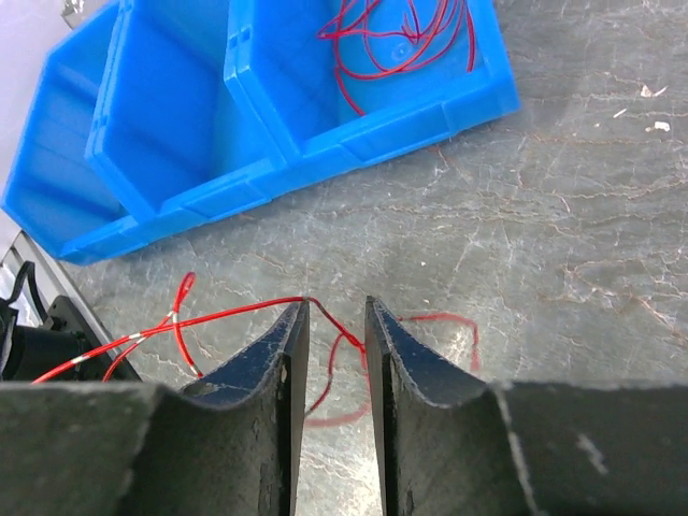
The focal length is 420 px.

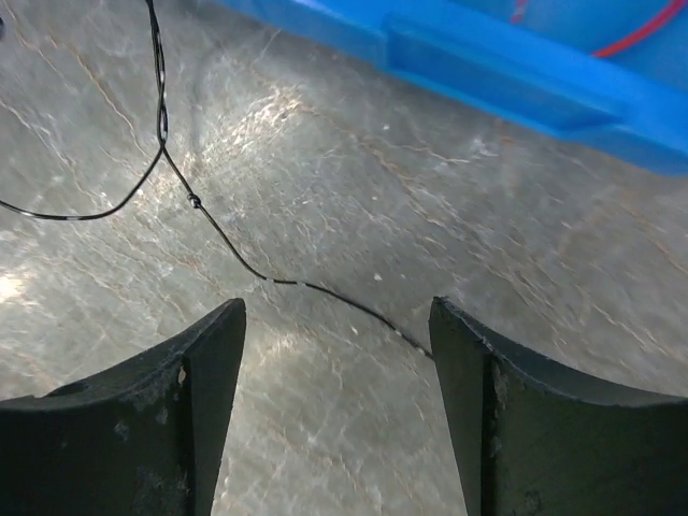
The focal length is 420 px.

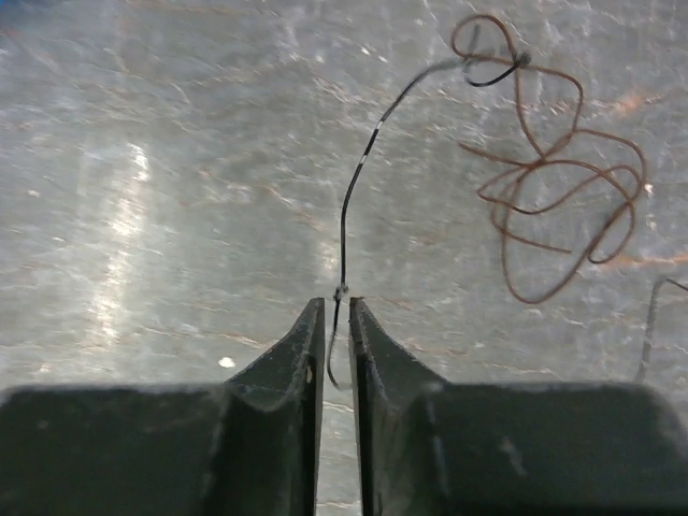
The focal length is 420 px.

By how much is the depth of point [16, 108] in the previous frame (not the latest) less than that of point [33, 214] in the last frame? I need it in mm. 44 millimetres.
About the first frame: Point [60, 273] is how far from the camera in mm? Around 523 millimetres.
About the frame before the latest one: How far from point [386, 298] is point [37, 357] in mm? Around 162 millimetres.
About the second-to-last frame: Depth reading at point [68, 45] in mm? Around 169 millimetres.
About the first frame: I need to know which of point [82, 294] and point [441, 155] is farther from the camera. Point [82, 294].
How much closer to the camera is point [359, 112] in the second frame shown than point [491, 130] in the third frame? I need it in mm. 76 millimetres.
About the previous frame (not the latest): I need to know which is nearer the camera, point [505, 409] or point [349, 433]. Point [505, 409].
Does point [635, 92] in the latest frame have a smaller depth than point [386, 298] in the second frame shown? No.
